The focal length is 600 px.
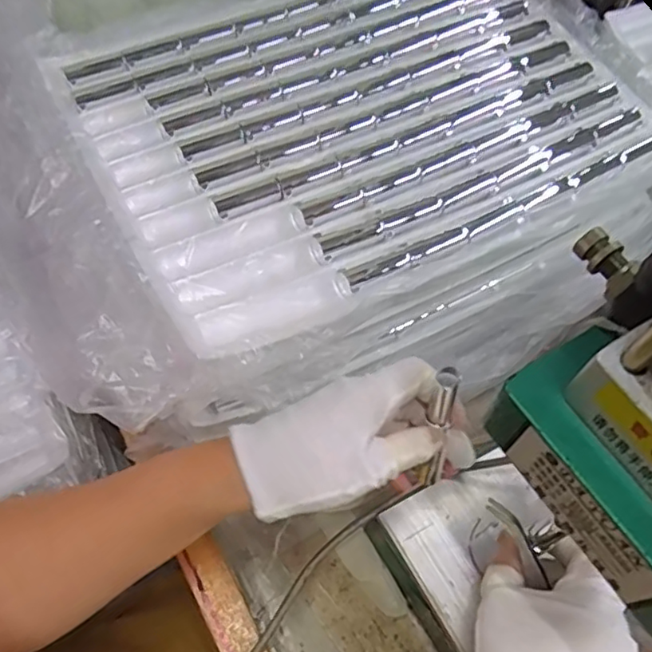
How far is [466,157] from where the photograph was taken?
461 mm

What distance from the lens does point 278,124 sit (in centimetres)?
45.5

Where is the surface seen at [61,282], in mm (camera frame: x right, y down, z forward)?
(-161, -26, 361)

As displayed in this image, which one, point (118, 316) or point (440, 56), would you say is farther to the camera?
point (440, 56)

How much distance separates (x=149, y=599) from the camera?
1.622 ft

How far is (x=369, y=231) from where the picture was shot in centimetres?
41.7

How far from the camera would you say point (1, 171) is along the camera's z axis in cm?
42.7

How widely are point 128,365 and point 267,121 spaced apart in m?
0.229

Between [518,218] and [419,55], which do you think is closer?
[518,218]

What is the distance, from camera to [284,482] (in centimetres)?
30.3

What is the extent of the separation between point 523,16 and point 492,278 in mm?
242

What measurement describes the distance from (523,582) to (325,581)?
0.471 ft

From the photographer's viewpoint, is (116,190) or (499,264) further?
(499,264)

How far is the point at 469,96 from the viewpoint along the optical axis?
1.618 feet

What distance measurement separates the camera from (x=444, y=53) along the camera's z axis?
1.689ft

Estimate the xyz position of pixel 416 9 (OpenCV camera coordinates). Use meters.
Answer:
(0.077, -0.271, 0.541)

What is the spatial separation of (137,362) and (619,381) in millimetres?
239

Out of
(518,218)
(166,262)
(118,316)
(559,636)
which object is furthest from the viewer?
(518,218)

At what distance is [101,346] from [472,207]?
0.272 meters

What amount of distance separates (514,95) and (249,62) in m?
0.212

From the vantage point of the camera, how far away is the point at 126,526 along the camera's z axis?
1.015 ft

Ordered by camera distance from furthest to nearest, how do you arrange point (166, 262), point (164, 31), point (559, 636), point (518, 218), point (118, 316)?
point (164, 31)
point (518, 218)
point (166, 262)
point (118, 316)
point (559, 636)

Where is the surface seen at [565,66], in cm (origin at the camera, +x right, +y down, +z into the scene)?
(19.7, -21.2, 51.6)
